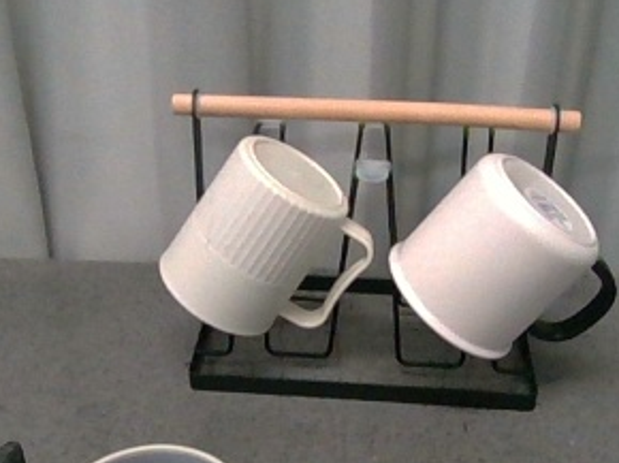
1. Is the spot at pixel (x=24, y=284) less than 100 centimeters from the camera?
yes
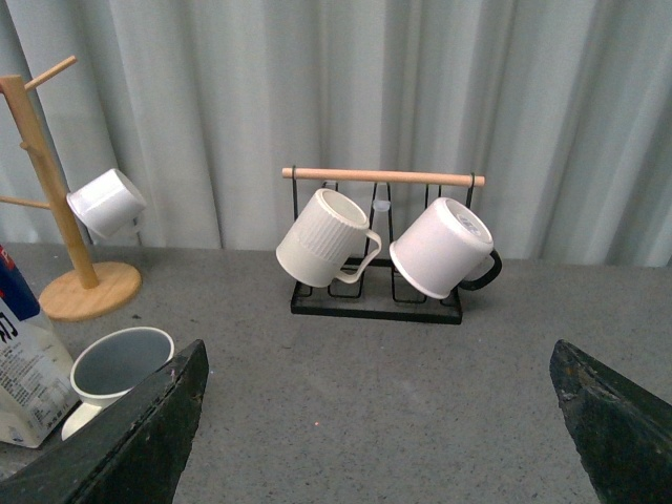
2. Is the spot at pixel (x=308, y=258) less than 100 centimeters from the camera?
yes
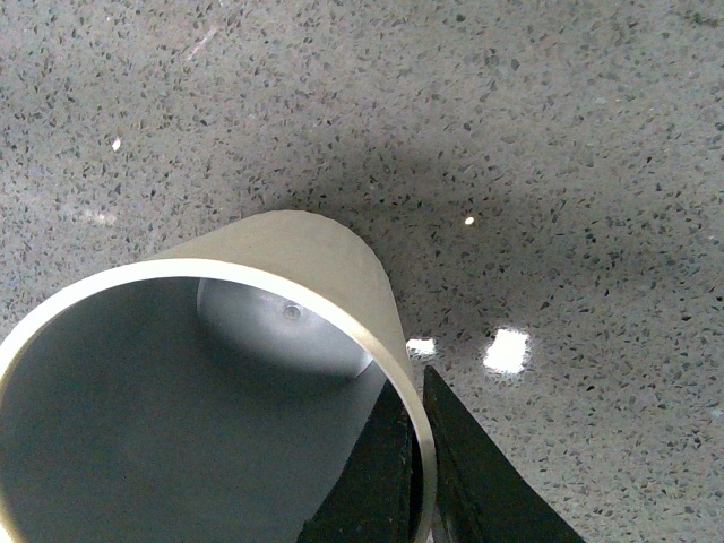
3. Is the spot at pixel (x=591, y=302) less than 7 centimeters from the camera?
no
